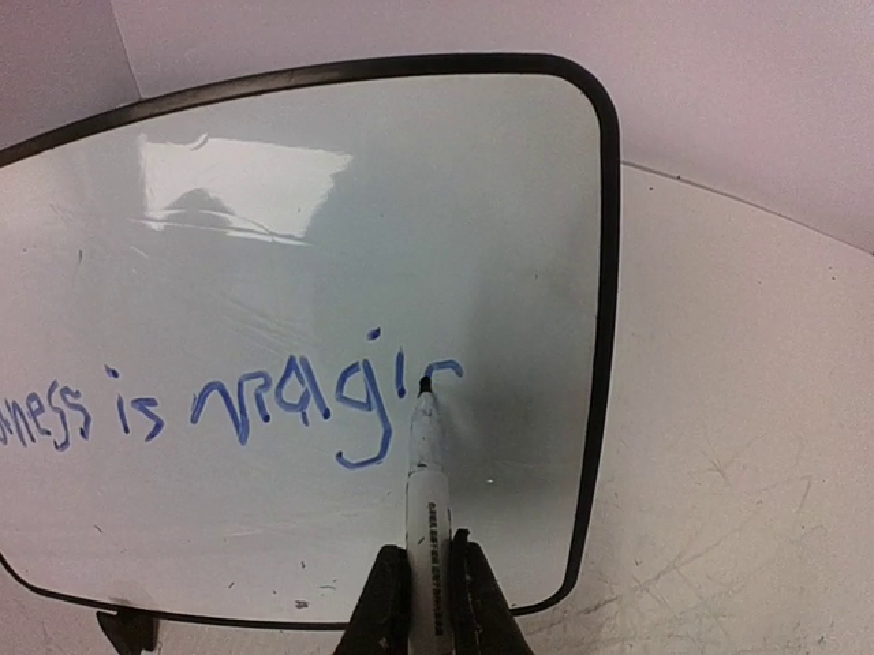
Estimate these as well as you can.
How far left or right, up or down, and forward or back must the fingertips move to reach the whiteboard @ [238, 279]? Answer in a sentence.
Using the gripper's own axes, the move from the fingertips to the whiteboard is 52 mm to the left, 48 mm up and 49 mm forward.

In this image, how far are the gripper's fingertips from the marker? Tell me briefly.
Measured from the fingertips, the marker is 11 mm away.

